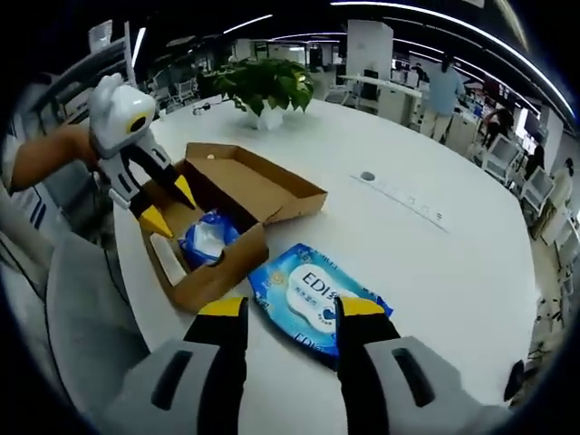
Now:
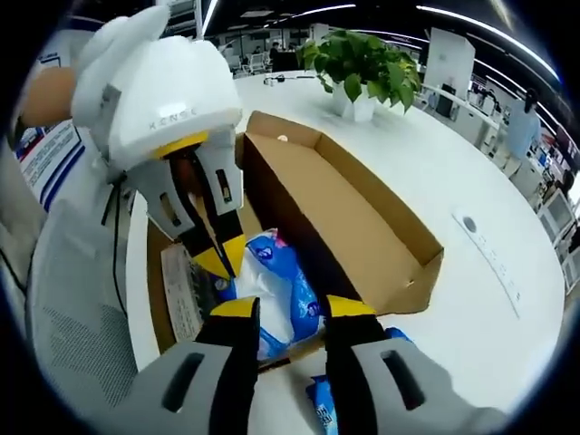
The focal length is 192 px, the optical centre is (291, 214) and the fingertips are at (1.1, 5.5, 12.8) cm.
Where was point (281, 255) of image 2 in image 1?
[220, 219]
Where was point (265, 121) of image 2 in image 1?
[197, 148]
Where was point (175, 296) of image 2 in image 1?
[166, 259]
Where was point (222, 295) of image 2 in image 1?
[186, 251]
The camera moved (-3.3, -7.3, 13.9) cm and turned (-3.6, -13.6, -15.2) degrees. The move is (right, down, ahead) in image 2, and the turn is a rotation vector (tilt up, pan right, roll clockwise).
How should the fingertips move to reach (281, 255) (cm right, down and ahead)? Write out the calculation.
In image 1: (220, 219)
Lens distortion: small
Without the rotation = (220, 219) rotated by (3.6, 13.6, 15.2) degrees = (270, 195)
Shift in y = 195 - 255 = -60 px
Pixels from centre = 195 - 214 = -19 px
Depth = (focal length * move down - pixels from centre * move ahead) / shift = (192 * (-7.3) - (-19) * 13.9) / (-60) = (-1401.6 - (-264.1)) / (-60) = -1137.5 / (-60) = 19.0 cm
Right of the camera = (x - centre x) * depth / focal length = (281 - 291) * 19.0 / 192 = -1.0 cm
Down from the camera = (y - centre y) * depth / focal length = (255 - 214) * 19.0 / 192 = 4.1 cm
From the fingertips = (right, down, depth) - fingertips = (-1.0, 4.1, 19.0) - (1.1, 5.5, 12.8) = (-2.1, -1.4, 6.2) cm
Would the fingertips close on that exact spot? no
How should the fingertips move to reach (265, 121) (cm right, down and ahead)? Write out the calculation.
In image 1: (197, 148)
Lens distortion: too large to triangulate
Depth by eye: about 28.5 cm
Right of the camera: about -4.1 cm
Down from the camera: about -15.1 cm
From the fingertips = (right, down, depth) - fingertips = (-4.1, -15.1, 28.5) - (1.1, 5.5, 12.8) = (-5.2, -20.6, 15.7) cm
Would the fingertips close on that exact spot? no
